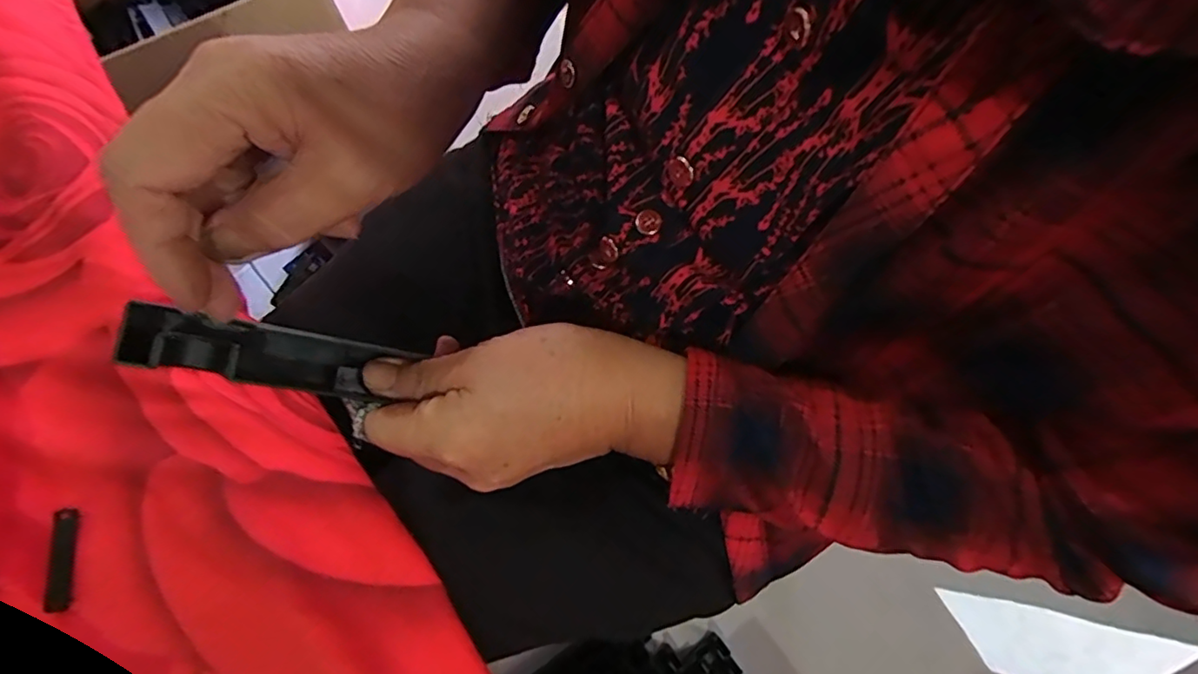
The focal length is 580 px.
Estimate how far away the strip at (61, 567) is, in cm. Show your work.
Endpoints: (66, 508), (57, 613)
Physical size ~ 5.0 cm
Size in the image = sqrt((66 - 57)**2 + (613 - 508)**2) = 105 px
Depth = focal length * physical size / size in the image = 580 * 5.0 / 105 = 27.6 cm
